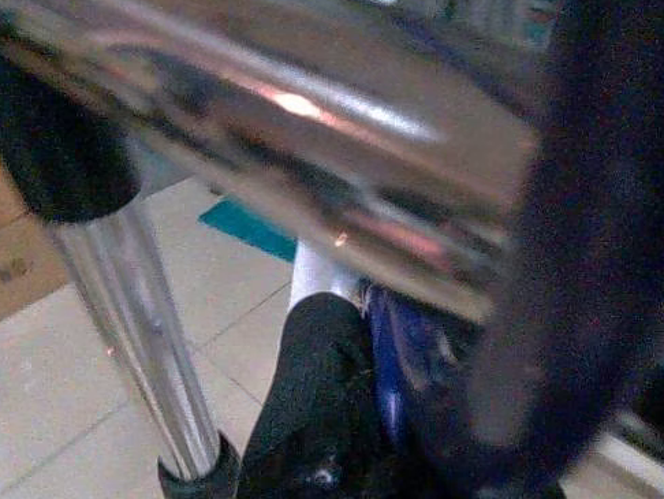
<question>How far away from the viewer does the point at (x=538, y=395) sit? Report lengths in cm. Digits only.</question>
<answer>6.3</answer>
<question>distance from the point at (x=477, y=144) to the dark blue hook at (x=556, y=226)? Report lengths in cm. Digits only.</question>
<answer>1.3</answer>
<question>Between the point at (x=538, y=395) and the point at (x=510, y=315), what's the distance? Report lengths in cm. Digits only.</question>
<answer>1.0</answer>
